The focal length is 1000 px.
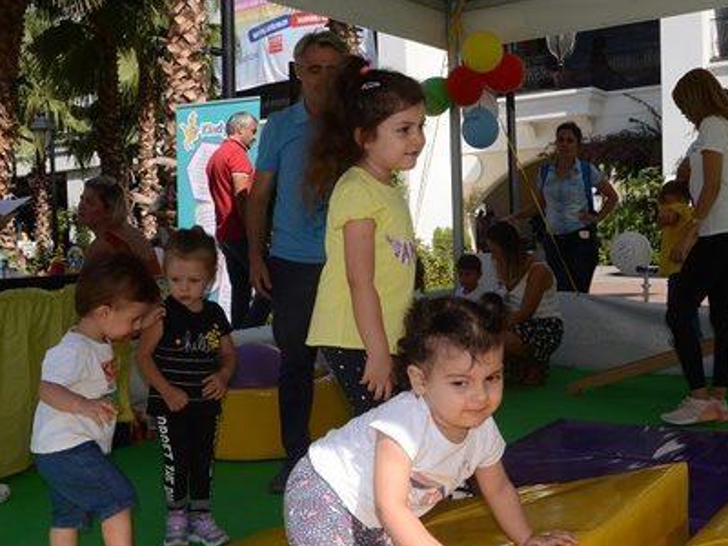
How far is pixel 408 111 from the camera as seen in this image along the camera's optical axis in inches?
106

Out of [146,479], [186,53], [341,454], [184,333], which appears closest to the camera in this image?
[341,454]

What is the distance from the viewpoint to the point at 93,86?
14673mm

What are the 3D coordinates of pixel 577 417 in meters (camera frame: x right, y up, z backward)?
(1.13, -0.77, -5.26)

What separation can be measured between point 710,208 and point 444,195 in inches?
659

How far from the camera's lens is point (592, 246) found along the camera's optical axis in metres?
7.07

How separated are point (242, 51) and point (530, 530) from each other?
20.8m

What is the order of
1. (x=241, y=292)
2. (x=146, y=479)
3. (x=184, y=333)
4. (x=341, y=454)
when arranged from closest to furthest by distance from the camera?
(x=341, y=454) → (x=184, y=333) → (x=146, y=479) → (x=241, y=292)

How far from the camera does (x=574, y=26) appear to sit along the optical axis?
5.64 metres

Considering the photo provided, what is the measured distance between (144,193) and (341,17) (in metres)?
9.13

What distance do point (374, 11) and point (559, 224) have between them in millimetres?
2344

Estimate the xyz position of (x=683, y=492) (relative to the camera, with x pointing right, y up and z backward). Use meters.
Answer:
(0.89, -0.61, -2.74)

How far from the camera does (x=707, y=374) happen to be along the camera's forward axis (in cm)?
619

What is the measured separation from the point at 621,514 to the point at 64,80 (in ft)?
45.0

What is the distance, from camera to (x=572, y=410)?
5.46m

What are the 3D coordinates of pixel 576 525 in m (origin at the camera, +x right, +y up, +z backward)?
(0.49, -0.58, -2.28)

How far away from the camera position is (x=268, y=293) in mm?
3778

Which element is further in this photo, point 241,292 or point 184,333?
point 241,292

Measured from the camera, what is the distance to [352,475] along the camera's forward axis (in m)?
2.09

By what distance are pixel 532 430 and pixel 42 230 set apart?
19704 millimetres

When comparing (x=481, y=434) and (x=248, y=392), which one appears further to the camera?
(x=248, y=392)

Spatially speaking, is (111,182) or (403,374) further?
(111,182)

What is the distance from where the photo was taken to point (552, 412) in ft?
17.9
